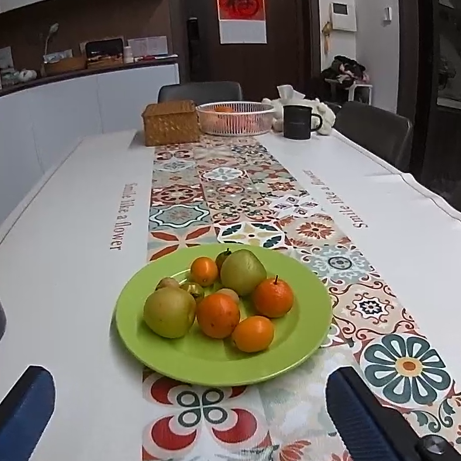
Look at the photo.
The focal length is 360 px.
If the image were rotated 90 degrees clockwise, would the round yellow-green apple be below or above the green pear?
[A] above [B] below
A
Placing cropped thumbnails of the round yellow-green apple and the green pear side by side in their original left-to-right order, which would be at the left end, the green pear or the round yellow-green apple?
[A] the round yellow-green apple [B] the green pear
A
